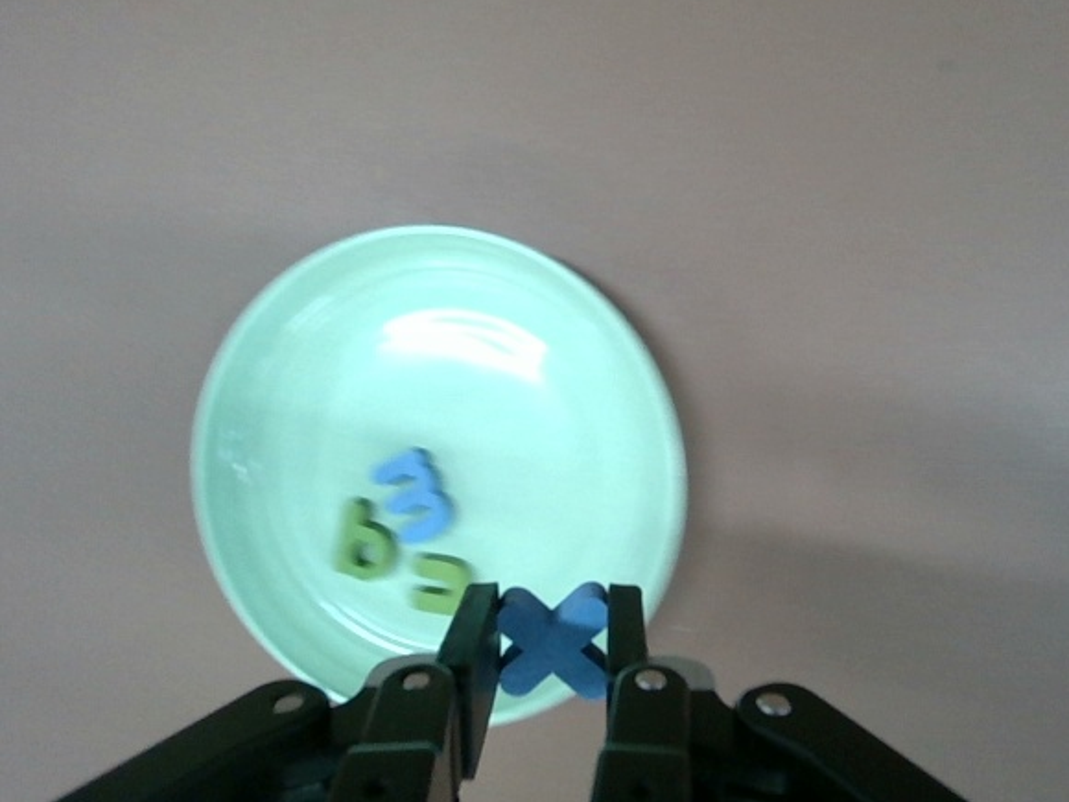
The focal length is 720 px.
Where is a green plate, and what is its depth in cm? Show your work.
Pixel: (452, 345)
Edges: (196, 510), (661, 379)
Size in the image = sqrt((661 - 196)^2 + (510 - 379)^2) = 483 px
Physical size: about 19.8 cm
Depth = focal length * physical size / size in the image = 720 * 19.8 / 483 = 29.5 cm
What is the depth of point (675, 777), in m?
0.088
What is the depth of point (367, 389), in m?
0.304
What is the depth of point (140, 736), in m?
0.331
